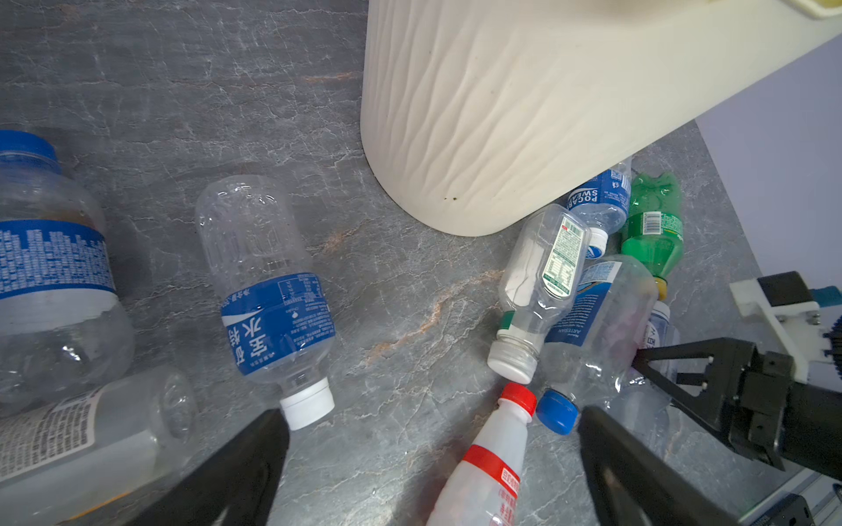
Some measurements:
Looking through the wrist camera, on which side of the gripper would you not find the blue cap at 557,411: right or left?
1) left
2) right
1)

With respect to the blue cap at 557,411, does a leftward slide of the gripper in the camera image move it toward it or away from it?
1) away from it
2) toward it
1)

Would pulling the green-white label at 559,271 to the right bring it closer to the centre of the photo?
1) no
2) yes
1)

